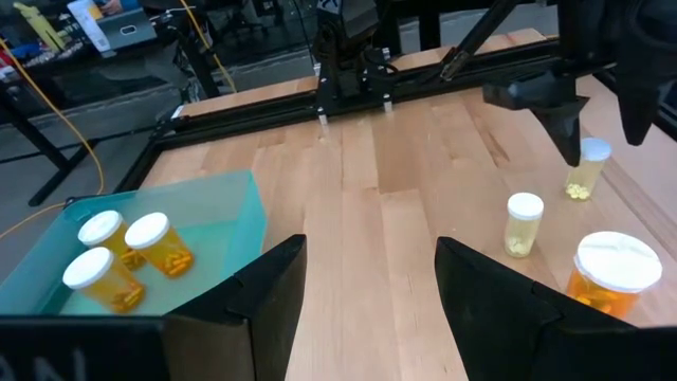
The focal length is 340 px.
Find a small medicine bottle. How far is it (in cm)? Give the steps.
Position in the image: (151, 237)
Endpoints: (139, 219), (178, 276)
Apparent span = √((178 − 139)² + (276 − 219)²) = 69 px
True span ≈ 7.6 cm
Depth = focal length × true span ÷ apparent span = 340 × 7.6 ÷ 69 = 37.4 cm
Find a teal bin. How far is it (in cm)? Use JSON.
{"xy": [213, 206], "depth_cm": 43.1}
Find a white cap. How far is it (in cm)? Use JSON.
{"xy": [617, 260], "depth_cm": 22.6}
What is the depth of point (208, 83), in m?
2.225
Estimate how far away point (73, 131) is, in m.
3.140
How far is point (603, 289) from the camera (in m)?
0.224
